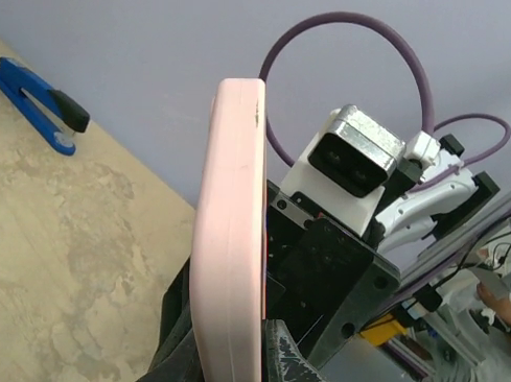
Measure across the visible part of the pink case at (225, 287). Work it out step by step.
Actual size ~ 1.3 cm
Endpoints: (189, 287), (263, 288)
Size in pixels = sqrt((263 - 189)**2 + (288 - 287)**2) = 74 px
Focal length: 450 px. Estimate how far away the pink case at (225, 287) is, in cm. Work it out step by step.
Distance = focal length * actual size / size in pixels = 450 * 1.3 / 74 = 7.9 cm
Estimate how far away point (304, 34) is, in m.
0.666
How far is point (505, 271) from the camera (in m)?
0.870
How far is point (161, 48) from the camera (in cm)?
69.7
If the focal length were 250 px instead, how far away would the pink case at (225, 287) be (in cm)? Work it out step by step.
Distance = focal length * actual size / size in pixels = 250 * 1.3 / 74 = 4.4 cm
